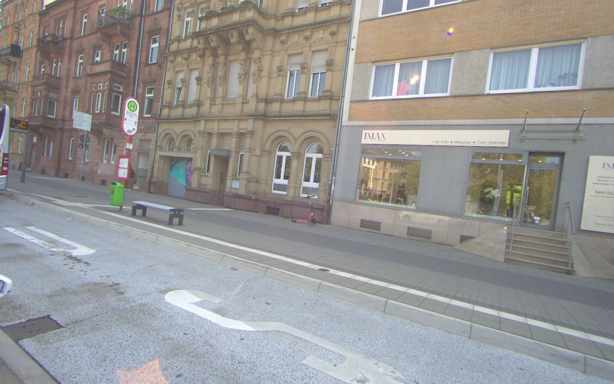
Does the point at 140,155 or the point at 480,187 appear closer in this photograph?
the point at 480,187

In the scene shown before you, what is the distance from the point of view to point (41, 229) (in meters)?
6.85

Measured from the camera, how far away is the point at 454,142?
462 inches

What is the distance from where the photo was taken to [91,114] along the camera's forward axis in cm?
2303

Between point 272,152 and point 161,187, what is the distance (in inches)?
379

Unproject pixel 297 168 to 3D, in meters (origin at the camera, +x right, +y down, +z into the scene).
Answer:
(-0.53, -1.54, 15.50)

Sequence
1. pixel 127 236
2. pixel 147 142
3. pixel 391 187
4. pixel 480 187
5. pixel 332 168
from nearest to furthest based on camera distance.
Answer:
pixel 127 236 → pixel 332 168 → pixel 480 187 → pixel 391 187 → pixel 147 142

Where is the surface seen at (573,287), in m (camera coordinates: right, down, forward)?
(5.82, 1.83, 6.92)

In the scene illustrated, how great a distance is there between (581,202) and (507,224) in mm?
2077

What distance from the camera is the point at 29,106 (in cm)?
2919

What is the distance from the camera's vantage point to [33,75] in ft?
107

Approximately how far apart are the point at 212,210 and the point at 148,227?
299 inches

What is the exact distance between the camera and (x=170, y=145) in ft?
70.4

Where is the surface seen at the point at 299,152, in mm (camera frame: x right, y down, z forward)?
(-433, -2284, 15442)

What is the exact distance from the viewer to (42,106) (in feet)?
91.3

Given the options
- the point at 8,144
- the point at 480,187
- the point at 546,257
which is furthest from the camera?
the point at 480,187

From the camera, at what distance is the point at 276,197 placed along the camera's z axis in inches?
633

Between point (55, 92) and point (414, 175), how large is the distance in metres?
31.9

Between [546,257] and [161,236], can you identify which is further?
[546,257]

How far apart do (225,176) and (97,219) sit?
423 inches

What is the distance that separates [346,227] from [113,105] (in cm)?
2200

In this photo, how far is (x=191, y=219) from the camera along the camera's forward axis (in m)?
11.0

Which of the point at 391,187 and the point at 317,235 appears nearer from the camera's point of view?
the point at 317,235
